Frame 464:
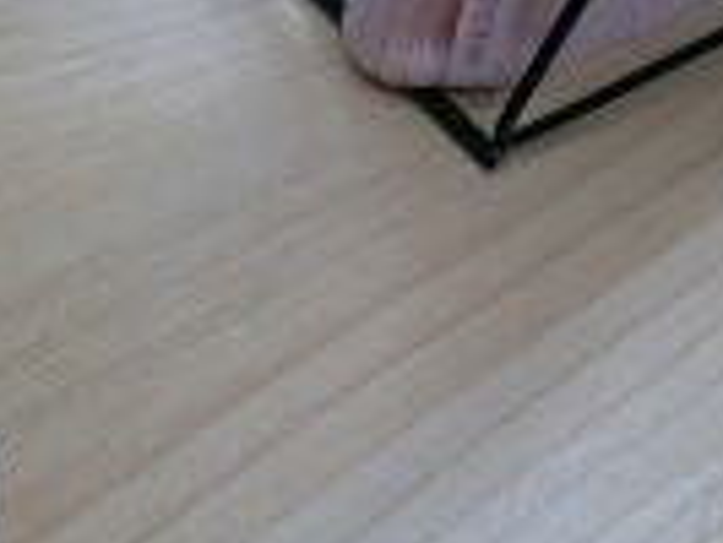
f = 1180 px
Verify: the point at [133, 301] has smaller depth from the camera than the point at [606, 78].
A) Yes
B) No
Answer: A
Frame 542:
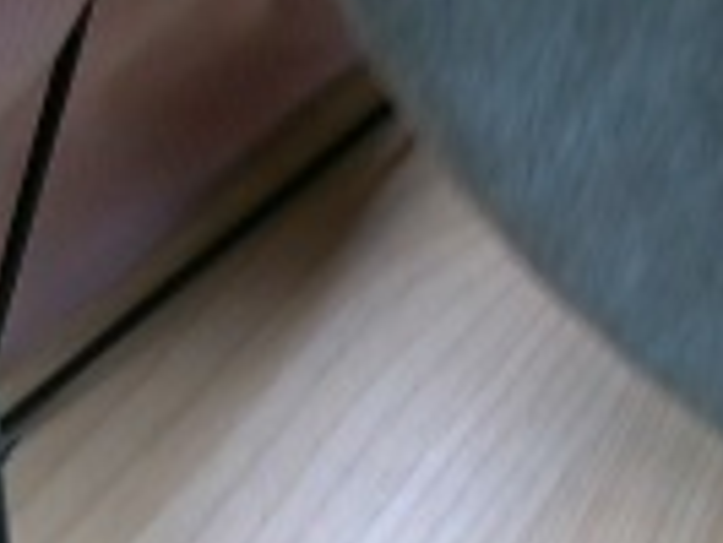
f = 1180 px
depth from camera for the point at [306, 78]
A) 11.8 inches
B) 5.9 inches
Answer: A
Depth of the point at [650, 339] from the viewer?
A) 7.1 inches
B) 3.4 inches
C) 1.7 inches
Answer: A
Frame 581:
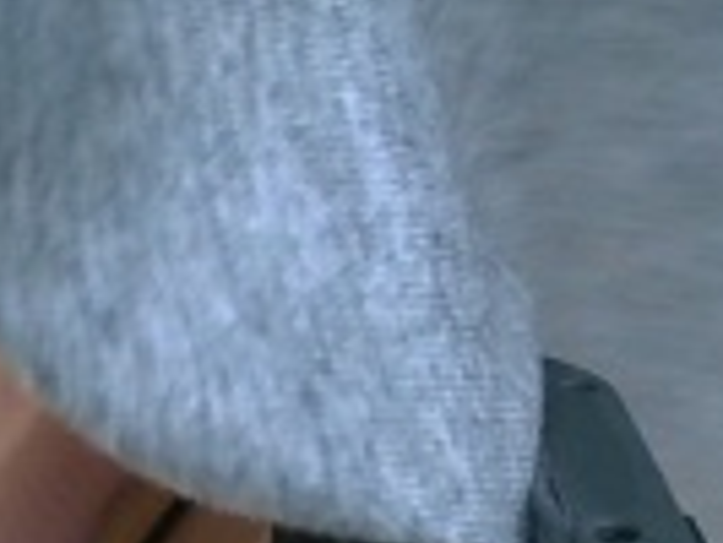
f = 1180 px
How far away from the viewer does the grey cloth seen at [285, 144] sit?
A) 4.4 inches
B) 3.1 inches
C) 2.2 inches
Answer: B
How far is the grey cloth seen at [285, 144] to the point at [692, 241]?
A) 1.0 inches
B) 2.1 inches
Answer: B
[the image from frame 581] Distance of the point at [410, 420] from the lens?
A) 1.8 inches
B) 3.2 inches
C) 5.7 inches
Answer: B
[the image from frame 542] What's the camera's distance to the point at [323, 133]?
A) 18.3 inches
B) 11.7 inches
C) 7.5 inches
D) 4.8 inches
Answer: B
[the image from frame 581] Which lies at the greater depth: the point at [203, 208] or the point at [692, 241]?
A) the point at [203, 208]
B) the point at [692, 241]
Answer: B
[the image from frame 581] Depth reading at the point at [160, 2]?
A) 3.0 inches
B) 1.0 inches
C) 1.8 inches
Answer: A
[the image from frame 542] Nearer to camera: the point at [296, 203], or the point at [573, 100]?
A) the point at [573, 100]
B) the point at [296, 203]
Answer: A
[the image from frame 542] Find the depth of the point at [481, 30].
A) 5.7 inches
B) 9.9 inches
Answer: A
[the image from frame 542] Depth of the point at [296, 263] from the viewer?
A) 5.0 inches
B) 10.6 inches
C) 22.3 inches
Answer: B
